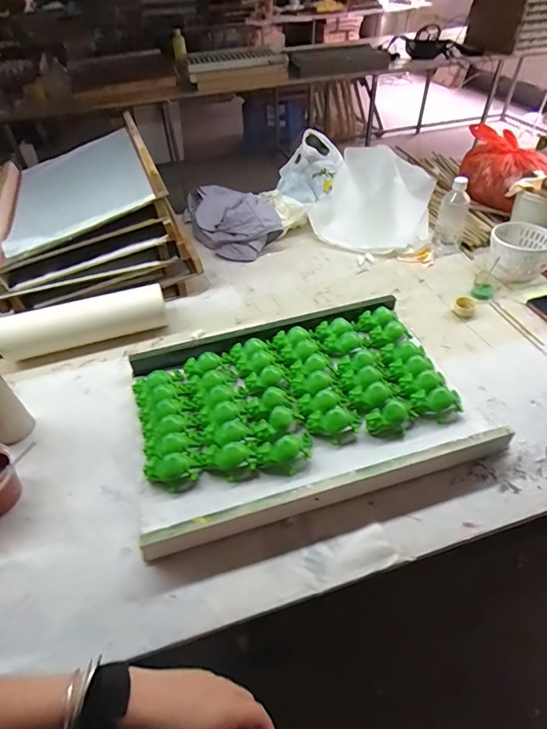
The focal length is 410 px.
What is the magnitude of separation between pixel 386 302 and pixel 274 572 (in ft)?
1.95

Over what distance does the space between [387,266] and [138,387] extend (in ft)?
2.32

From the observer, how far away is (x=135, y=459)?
70.2 centimetres

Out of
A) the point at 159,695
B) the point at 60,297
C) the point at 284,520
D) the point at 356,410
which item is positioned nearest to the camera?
the point at 159,695

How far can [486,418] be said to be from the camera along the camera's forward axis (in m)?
0.72

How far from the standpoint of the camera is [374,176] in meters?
1.33

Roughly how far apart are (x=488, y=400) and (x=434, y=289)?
1.165 feet

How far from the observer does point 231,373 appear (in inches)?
32.95

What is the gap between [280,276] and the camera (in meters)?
1.08

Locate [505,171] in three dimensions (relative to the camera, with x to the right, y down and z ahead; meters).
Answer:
(0.643, -0.534, 1.141)

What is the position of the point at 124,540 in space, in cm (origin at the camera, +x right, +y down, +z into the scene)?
(-22.0, 26.1, 60.9)

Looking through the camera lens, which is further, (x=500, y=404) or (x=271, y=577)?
(x=500, y=404)

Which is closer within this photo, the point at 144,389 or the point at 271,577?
the point at 271,577

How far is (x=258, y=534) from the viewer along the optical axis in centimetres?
60.6

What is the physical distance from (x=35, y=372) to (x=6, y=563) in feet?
1.37

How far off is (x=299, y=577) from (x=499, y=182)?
1.16m

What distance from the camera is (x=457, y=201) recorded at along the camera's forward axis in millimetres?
1058

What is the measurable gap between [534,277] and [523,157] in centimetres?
46.7

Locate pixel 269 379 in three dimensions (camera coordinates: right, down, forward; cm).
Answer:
(-0.7, 2.9, 78.2)

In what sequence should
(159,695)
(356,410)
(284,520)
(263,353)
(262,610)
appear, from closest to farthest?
(159,695) → (262,610) → (284,520) → (356,410) → (263,353)

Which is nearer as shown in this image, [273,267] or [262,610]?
[262,610]

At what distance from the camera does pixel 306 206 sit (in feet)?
3.90

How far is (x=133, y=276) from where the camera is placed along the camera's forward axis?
964 mm
